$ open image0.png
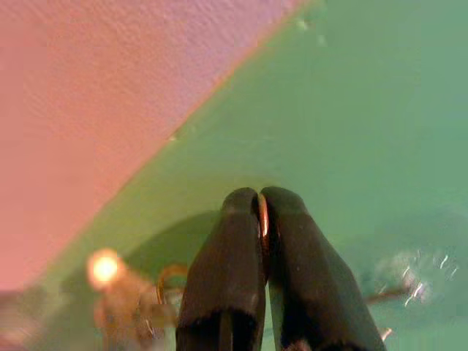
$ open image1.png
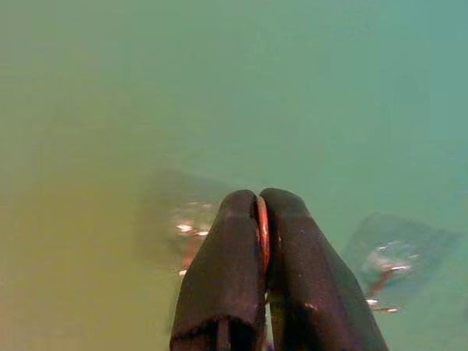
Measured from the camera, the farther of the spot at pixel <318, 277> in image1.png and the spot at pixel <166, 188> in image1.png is the spot at pixel <166, 188> in image1.png.
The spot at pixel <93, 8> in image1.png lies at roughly 10 cm from the camera.
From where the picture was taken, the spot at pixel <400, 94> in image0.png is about 8 cm away.
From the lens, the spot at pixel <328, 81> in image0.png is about 9 cm away.
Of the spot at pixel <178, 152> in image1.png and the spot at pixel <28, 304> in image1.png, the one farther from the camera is the spot at pixel <28, 304> in image1.png.
